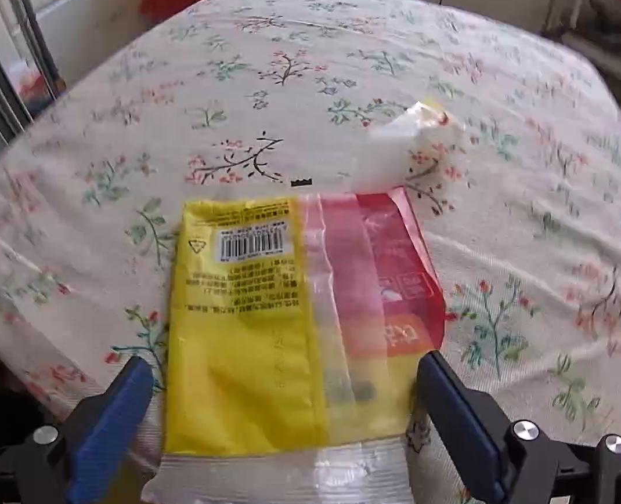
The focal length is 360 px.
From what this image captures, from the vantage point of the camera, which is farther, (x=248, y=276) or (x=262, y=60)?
(x=262, y=60)

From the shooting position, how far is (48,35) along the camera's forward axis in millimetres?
759

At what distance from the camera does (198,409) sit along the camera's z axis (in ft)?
0.339

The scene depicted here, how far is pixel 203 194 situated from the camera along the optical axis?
0.556 ft

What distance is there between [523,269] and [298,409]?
0.373 feet

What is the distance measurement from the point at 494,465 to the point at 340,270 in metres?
0.084

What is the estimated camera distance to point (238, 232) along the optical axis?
0.142m

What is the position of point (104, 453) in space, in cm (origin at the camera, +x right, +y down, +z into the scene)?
(-5.1, 5.1, 6.8)

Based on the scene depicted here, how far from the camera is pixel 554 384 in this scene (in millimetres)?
110

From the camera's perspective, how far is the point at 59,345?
0.122m

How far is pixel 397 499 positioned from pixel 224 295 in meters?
0.092

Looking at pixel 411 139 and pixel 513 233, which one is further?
pixel 411 139

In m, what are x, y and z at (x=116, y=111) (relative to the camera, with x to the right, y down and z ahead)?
(-0.141, -0.106, 0.222)

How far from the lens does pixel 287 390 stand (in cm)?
10.6

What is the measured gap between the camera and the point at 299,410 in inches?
4.04

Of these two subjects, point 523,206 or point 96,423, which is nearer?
point 96,423

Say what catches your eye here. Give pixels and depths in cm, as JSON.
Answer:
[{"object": "wrapper", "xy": [285, 333], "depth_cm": 11.7}]

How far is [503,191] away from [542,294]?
0.061m
